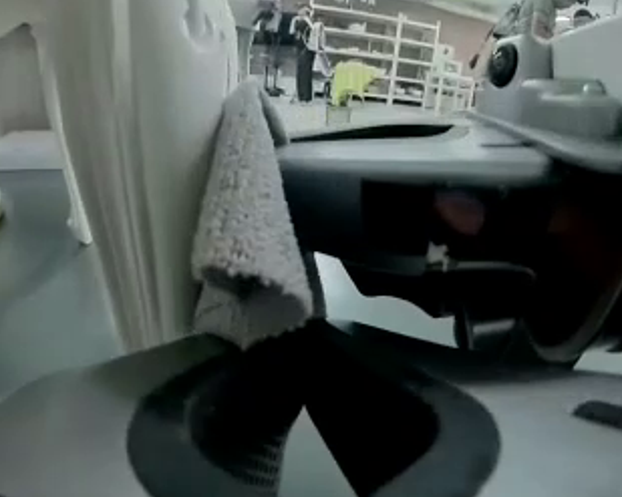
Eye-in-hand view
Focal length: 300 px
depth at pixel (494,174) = 61 mm
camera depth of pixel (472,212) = 67 mm
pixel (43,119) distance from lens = 777 mm
